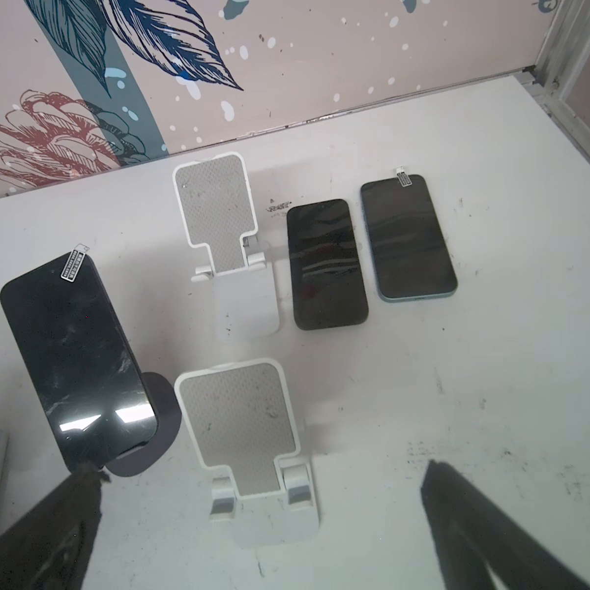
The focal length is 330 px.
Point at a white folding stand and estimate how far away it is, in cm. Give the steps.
Pixel: (213, 187)
Endpoints: (203, 161), (248, 338)
Apparent span = √((248 - 203)² + (338 - 161)²) = 183 px
Physical span ≈ 15.9 cm
Depth = focal length · physical span / apparent span = 330 · 15.9 / 183 = 28.7 cm
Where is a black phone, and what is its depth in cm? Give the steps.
Pixel: (331, 304)
Endpoints: (290, 268), (359, 260)
Apparent span = √((359 - 290)² + (268 - 260)²) = 69 px
Physical span ≈ 7.1 cm
Depth = focal length · physical span / apparent span = 330 · 7.1 / 69 = 34.0 cm
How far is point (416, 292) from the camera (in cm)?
31.2
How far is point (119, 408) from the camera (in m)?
0.243
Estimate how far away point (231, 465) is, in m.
0.212
